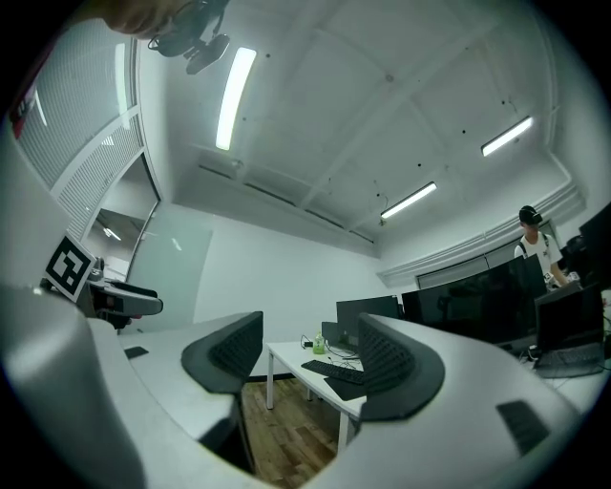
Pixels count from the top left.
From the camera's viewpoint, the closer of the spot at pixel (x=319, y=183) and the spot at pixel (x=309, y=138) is the spot at pixel (x=309, y=138).
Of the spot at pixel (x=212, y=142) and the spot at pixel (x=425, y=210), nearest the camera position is the spot at pixel (x=212, y=142).
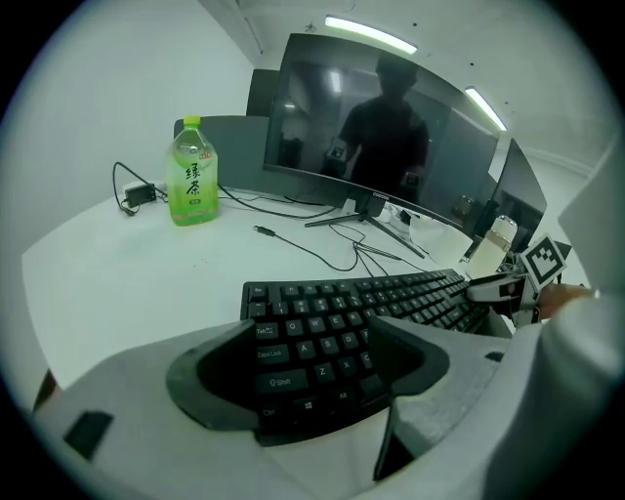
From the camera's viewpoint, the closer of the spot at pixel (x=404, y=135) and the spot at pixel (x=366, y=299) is the spot at pixel (x=366, y=299).
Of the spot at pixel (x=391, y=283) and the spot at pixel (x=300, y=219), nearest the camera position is the spot at pixel (x=391, y=283).
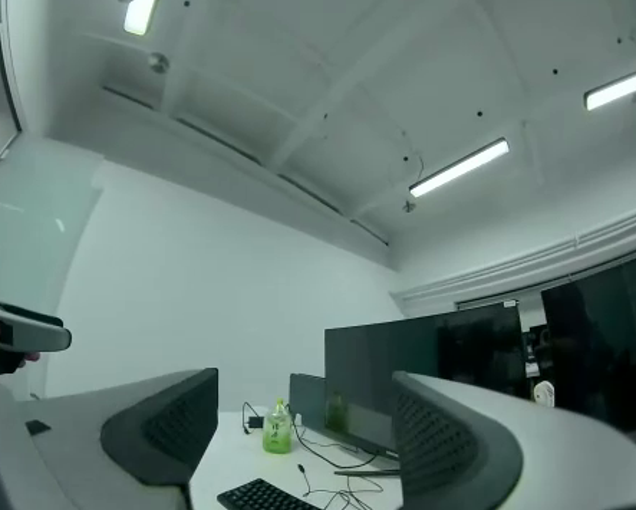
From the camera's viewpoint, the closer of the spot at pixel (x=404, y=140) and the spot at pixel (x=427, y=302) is the spot at pixel (x=404, y=140).
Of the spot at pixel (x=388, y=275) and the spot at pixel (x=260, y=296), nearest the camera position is the spot at pixel (x=260, y=296).
